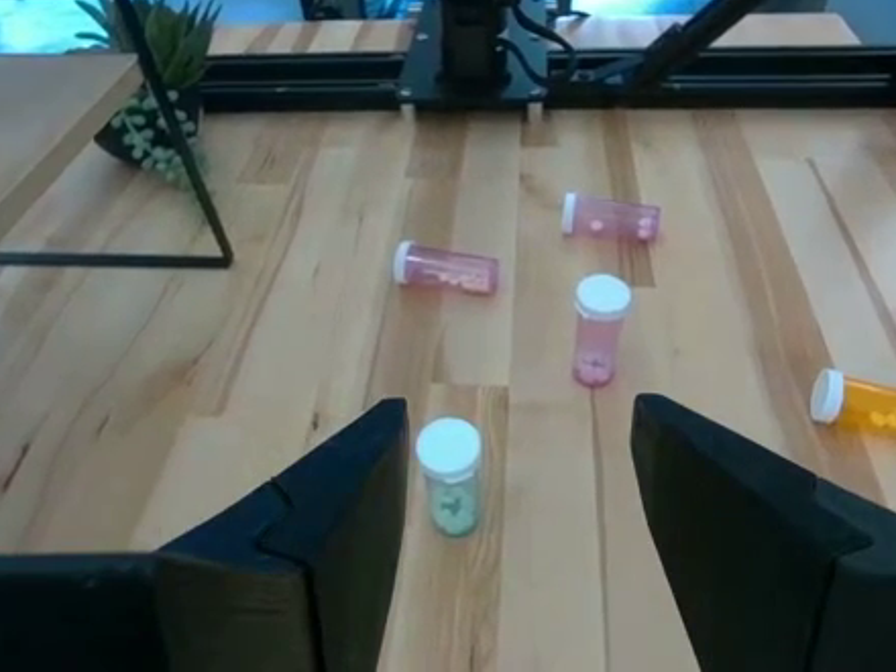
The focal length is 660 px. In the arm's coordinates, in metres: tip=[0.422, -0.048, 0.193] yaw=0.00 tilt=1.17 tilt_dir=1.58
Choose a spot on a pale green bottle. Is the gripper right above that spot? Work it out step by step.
Pale green bottle: pixel (451, 473)
Where the gripper would land: below the image
Error right in the image ≈ -0.019 m
Error up in the image ≈ 0.080 m
Image right, in the arm's axes = (cos(yaw), sin(yaw)) = (cos(0.00), sin(0.00)) = (1.000, 0.000)
Image up, in the arm's axes = (-sin(yaw), cos(yaw)) = (0.000, 1.000)
Move = error right × image right + error up × image up = -0.019 × (1.000, 0.000) + 0.080 × (0.000, 1.000) = (-0.019, 0.080) m
New position = tip + move = (0.422, -0.048) + (-0.019, 0.080) = (0.403, 0.032) m
Distance to move = √((-0.019)² + 0.080²) = 0.082 m
Lined up (within 0.02 m)? 0.082 ≥ 0.02, so no
